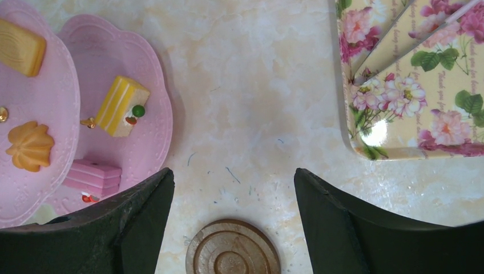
(1) When listing objects in order starting from the image's right edge, does the yellow snack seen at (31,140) come before or after the gripper?
Solution: After
(2) With pixel x increasing to the right, is the image centre's x minus the yellow cake block seen at (22,45)'s x-coordinate negative or positive?
Solution: Positive
(3) Say the yellow snack is blown rightward. Does it drift toward the edge or the middle of the image?
Solution: The middle
